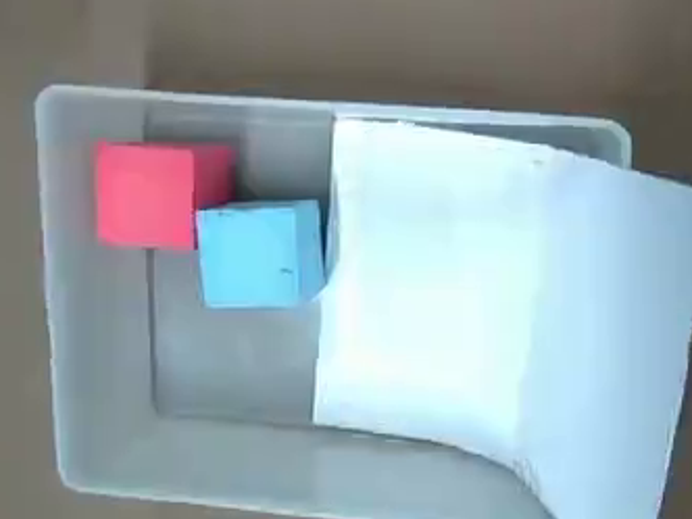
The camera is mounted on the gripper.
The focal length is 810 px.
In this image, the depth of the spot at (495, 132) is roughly 51.4 cm.
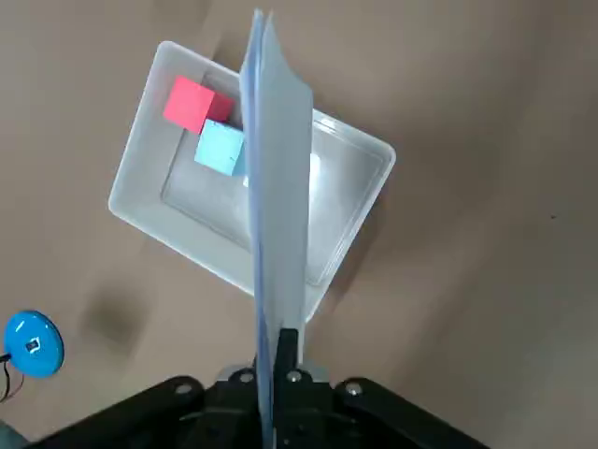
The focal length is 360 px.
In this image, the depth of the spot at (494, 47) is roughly 44.4 cm.
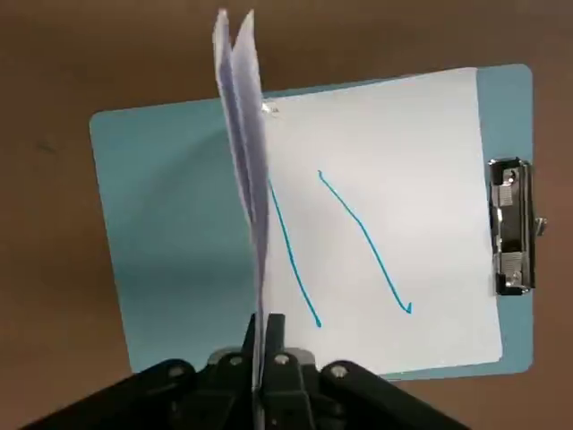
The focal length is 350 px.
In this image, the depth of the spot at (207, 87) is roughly 24.4 cm.
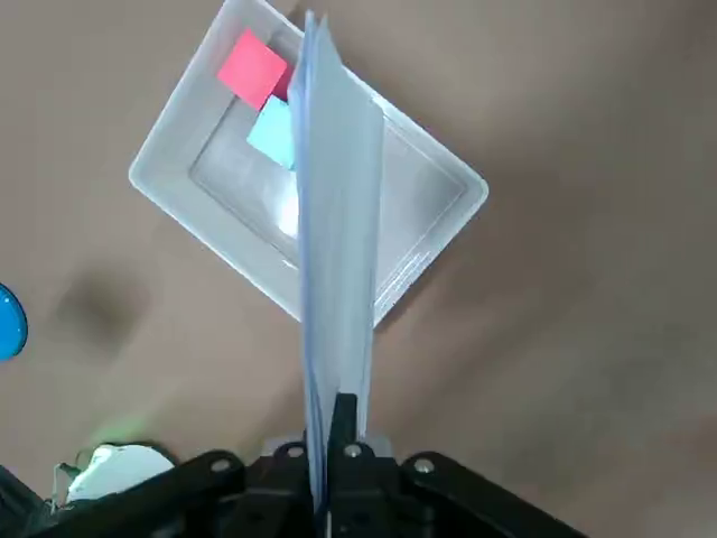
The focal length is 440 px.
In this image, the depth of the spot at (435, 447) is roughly 60.5 cm.
